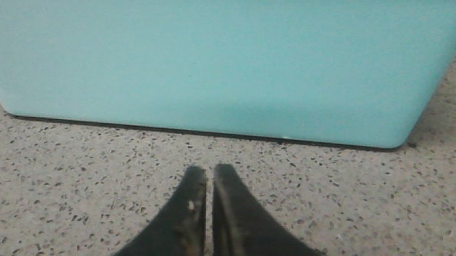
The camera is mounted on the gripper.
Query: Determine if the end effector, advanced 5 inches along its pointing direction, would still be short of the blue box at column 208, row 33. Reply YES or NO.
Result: NO.
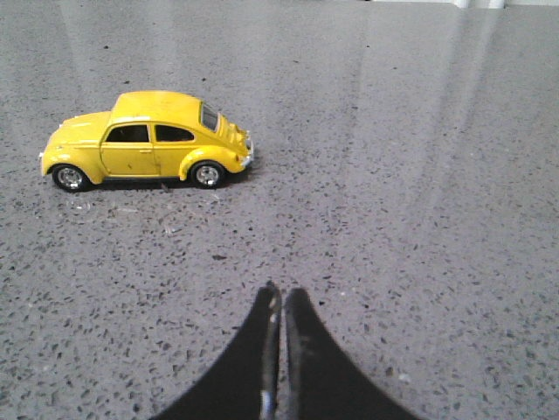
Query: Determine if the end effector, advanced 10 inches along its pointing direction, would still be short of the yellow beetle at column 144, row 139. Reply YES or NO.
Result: NO.
